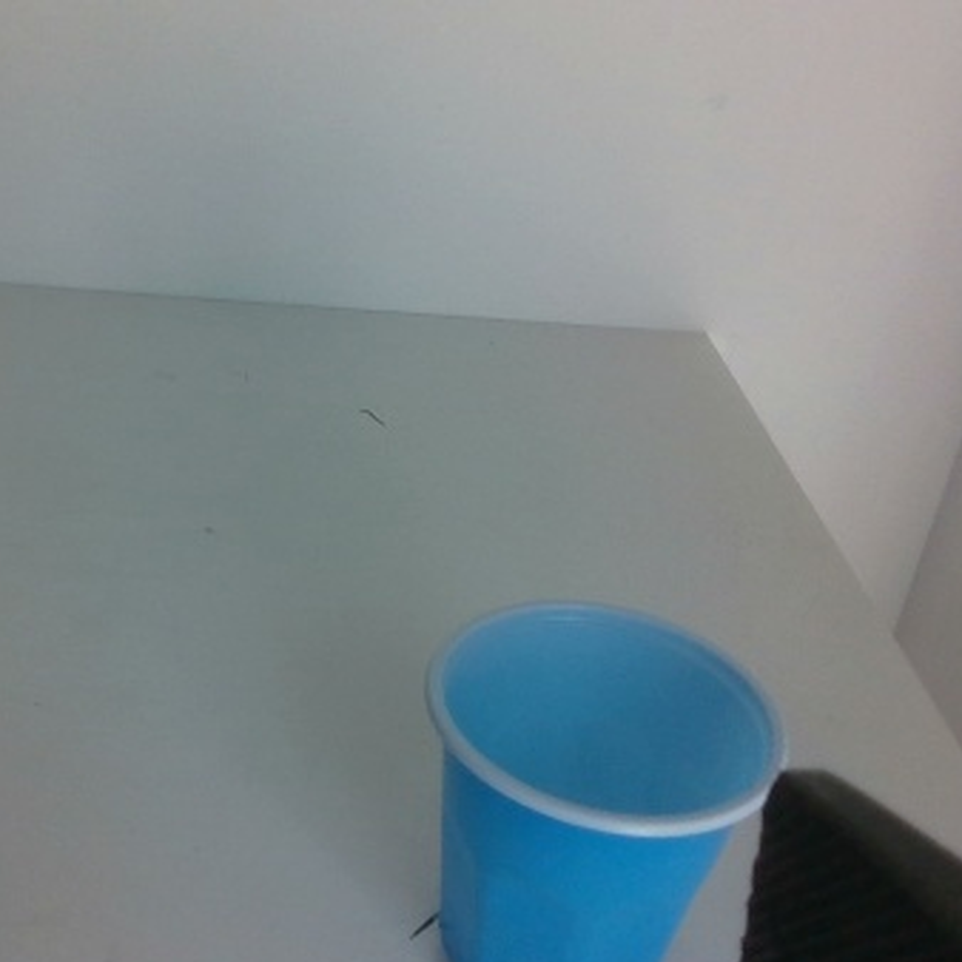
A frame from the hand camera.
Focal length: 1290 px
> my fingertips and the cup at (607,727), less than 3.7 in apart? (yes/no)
No
